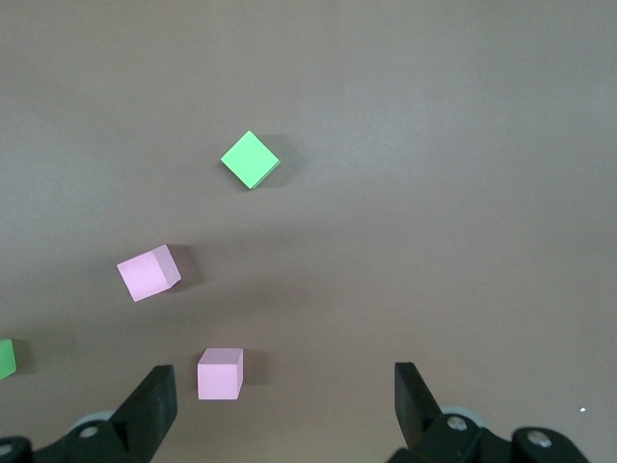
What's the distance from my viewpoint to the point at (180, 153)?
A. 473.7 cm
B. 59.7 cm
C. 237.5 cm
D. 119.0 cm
B. 59.7 cm
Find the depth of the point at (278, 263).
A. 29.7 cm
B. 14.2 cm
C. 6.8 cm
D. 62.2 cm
D. 62.2 cm
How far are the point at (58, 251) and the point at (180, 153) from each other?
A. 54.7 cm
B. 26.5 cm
B. 26.5 cm
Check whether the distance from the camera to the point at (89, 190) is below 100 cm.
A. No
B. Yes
B. Yes
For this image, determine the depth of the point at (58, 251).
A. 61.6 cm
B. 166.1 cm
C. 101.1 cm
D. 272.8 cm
A. 61.6 cm
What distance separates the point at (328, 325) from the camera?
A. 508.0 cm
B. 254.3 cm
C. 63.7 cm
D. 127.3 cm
C. 63.7 cm
